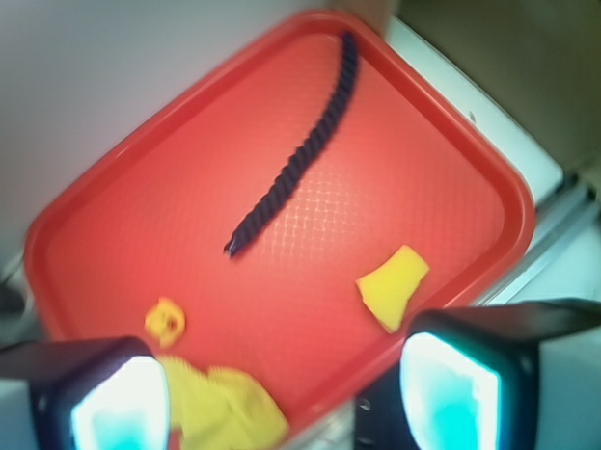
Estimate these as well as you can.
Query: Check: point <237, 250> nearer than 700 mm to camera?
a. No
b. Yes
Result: b
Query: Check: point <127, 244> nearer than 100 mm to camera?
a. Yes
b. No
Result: b
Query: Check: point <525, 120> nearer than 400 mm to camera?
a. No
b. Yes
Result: b
